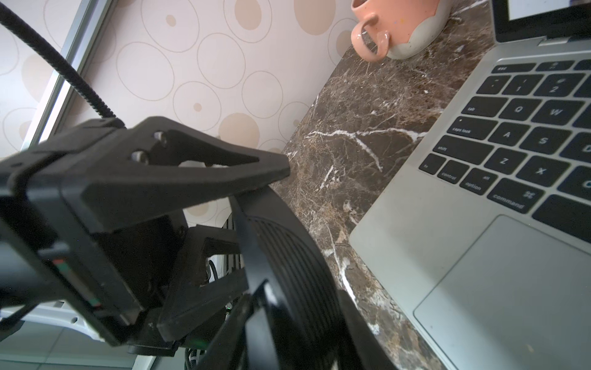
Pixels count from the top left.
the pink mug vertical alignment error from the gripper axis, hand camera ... 135 millimeters up
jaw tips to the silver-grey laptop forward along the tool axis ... 47 millimeters
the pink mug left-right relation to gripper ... right
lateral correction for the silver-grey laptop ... right
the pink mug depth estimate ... 241 millimeters
